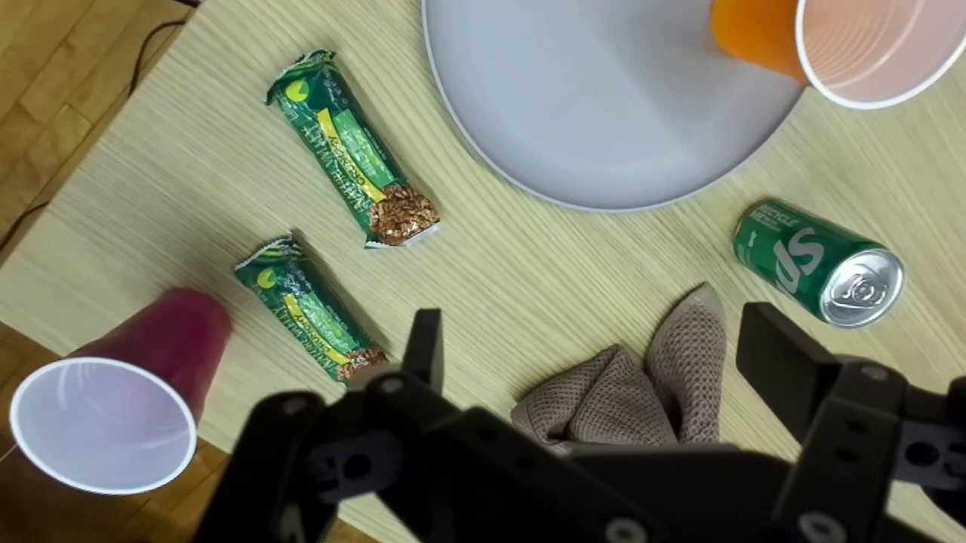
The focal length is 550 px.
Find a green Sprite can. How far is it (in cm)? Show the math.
Pixel: (800, 253)
Edge pixels: (799, 304), (834, 223)
Size in the image = √((834 - 799)² + (304 - 223)²) = 88 px
Physical size ≈ 5.6 cm
Distance = focal length × physical size / size in the image = 550 × 5.6 / 88 = 35.0 cm
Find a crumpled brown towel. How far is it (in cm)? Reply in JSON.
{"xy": [604, 400], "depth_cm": 42.7}
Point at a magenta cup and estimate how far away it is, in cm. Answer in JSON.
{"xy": [182, 340], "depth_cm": 33.9}
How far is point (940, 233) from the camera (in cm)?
44.2
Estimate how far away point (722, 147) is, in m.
0.389
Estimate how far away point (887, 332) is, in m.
0.476
